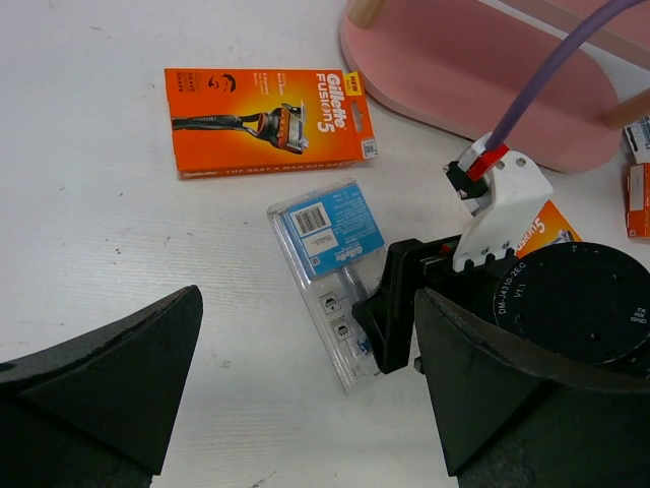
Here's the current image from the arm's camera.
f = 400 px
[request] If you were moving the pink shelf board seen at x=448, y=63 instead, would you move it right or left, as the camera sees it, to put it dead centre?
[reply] Left.
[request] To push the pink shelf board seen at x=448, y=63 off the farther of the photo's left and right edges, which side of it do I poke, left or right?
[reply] Right.
